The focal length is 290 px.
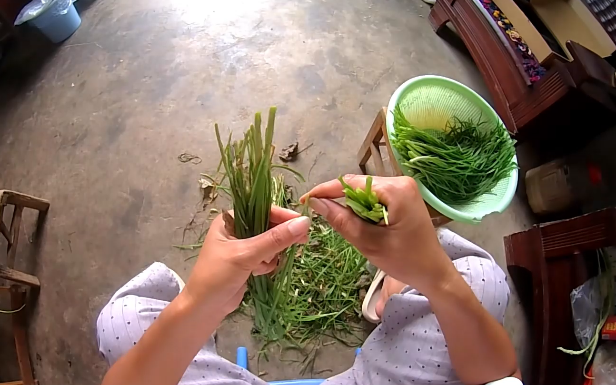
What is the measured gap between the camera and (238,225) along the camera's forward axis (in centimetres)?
24.7

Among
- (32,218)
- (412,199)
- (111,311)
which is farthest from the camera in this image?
(32,218)

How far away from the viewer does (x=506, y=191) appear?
51.8 cm

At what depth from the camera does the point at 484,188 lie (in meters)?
0.59

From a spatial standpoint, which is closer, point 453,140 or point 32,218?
point 453,140

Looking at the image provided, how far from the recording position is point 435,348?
0.34 meters

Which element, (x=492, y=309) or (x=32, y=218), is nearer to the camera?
(x=492, y=309)

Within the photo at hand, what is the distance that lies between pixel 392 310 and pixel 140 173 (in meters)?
0.84

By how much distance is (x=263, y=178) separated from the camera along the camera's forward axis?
0.790 feet

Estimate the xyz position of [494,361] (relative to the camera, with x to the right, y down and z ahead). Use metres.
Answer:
(0.217, 0.175, 0.237)

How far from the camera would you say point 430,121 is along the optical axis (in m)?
0.66

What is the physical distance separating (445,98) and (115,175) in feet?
3.32

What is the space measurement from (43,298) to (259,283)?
99.6cm

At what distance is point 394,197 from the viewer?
208mm

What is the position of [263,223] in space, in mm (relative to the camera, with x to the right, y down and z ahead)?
(-38, 27, 253)

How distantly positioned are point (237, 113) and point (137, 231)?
1.653ft

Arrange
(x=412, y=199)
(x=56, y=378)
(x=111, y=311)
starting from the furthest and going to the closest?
(x=56, y=378) → (x=111, y=311) → (x=412, y=199)

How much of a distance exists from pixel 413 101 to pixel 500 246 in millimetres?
710

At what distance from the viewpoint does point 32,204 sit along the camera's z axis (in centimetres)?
70.6

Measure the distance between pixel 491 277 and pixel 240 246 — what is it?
32.7cm

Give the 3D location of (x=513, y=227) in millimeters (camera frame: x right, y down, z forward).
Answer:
(845, 109, 978)

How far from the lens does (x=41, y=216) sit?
75.2 cm

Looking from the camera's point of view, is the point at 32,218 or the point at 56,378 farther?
the point at 32,218
